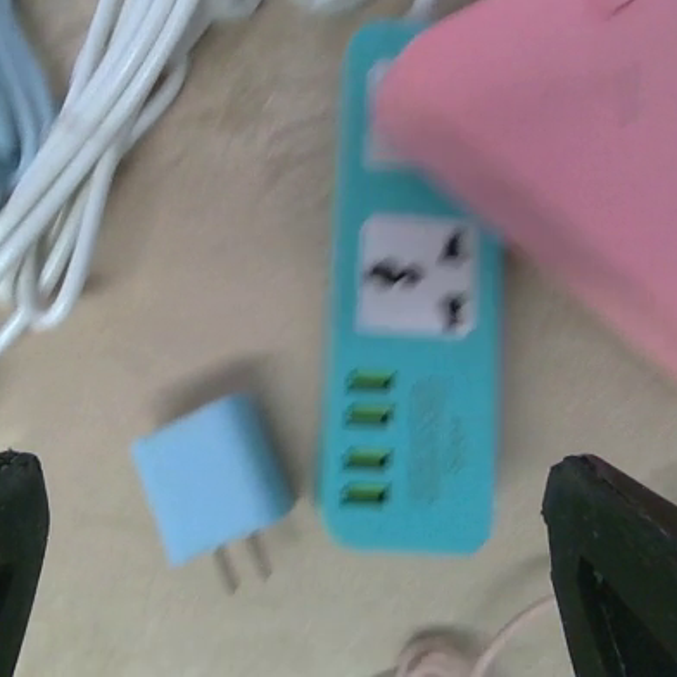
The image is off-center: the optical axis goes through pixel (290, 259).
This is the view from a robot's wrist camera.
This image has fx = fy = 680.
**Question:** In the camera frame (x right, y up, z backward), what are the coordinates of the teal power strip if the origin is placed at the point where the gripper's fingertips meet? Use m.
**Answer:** (0.036, 0.020, -0.103)

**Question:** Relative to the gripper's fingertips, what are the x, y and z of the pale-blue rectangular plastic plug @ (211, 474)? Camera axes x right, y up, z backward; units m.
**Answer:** (-0.026, -0.035, -0.119)

